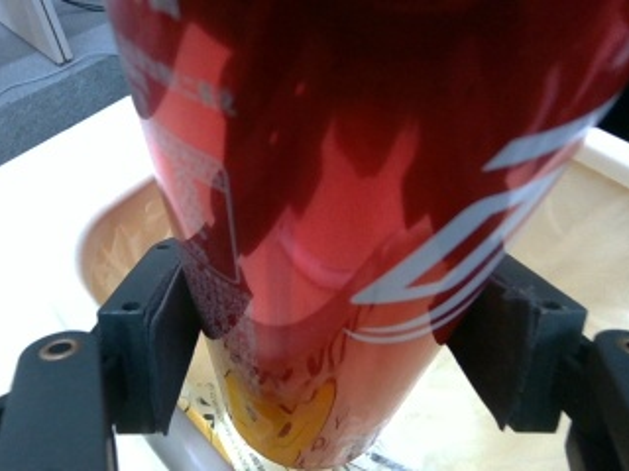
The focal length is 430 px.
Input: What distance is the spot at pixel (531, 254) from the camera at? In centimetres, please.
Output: 18.4 cm
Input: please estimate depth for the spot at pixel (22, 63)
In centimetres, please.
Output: 143.7 cm
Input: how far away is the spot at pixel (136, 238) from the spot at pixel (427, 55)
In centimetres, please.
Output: 11.4 cm
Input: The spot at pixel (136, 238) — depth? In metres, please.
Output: 0.129 m
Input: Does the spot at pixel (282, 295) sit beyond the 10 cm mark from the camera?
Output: Nope
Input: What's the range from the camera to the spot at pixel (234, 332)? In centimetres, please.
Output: 7.2 cm
